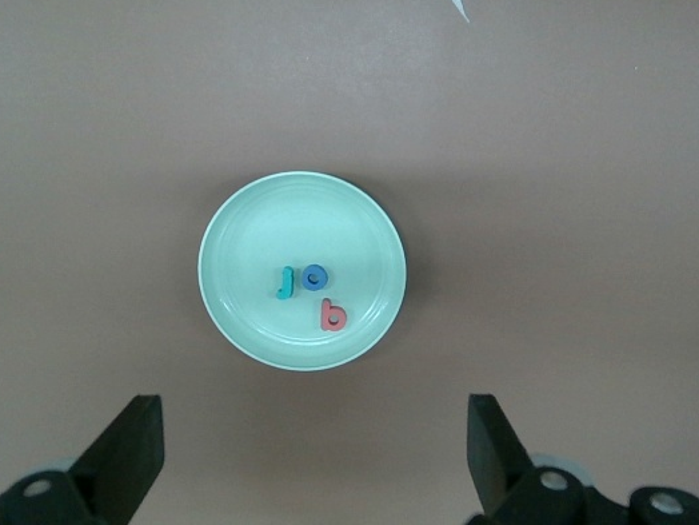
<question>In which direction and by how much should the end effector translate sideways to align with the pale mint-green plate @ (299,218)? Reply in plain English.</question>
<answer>Probably 3.9 cm left.</answer>
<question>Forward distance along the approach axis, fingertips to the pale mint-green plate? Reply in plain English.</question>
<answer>The pale mint-green plate: 34.4 cm.</answer>
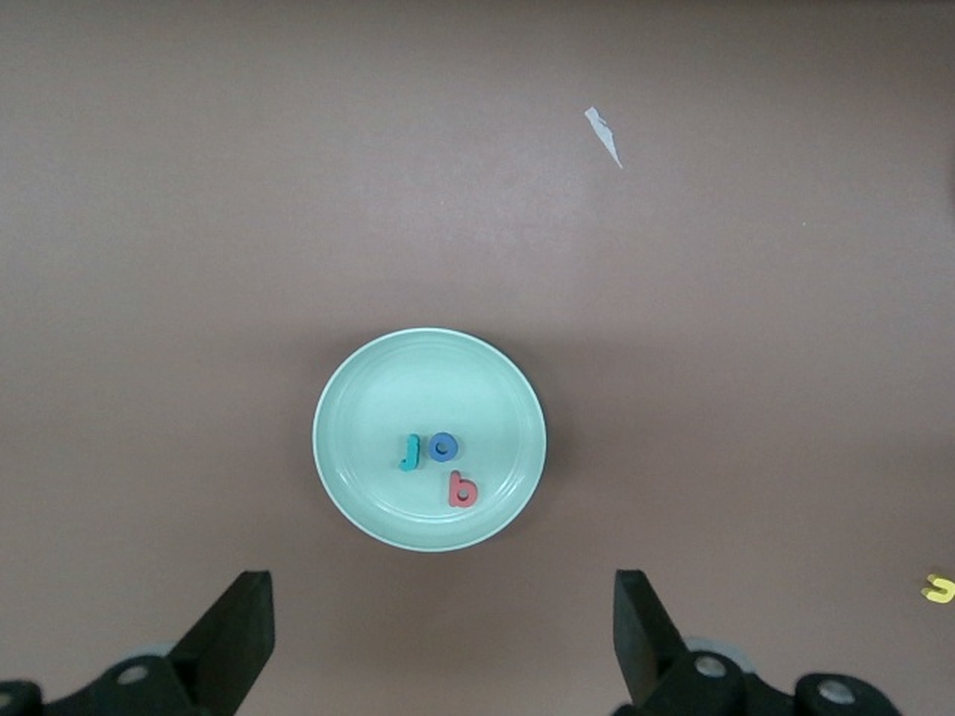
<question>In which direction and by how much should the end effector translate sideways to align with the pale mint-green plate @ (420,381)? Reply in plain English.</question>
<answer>Probably 4.4 cm left.</answer>
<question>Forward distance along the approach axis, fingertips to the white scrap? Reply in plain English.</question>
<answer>The white scrap: 32.8 cm.</answer>
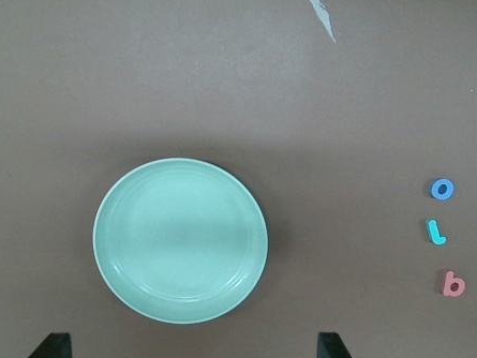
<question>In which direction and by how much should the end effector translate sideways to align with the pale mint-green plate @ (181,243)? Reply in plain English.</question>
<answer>Probably 3.8 cm left.</answer>
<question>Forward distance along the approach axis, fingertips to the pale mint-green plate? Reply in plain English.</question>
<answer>The pale mint-green plate: 32.7 cm.</answer>
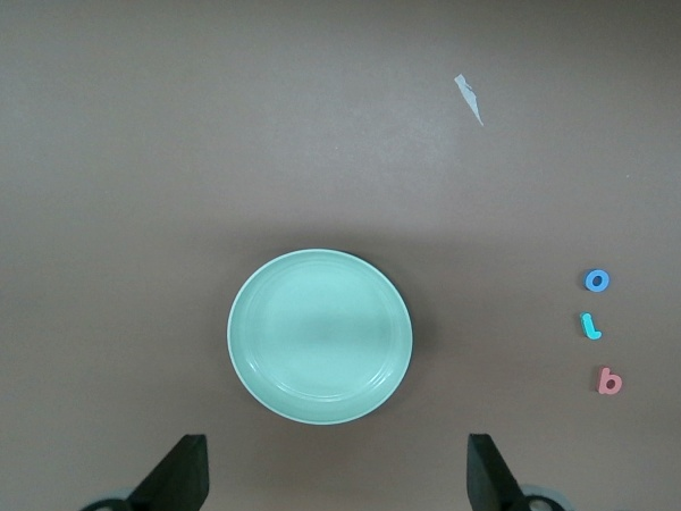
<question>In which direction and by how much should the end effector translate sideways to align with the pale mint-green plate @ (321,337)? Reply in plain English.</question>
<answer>Probably 4.0 cm left.</answer>
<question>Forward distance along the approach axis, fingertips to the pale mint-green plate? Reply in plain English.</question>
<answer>The pale mint-green plate: 32.6 cm.</answer>
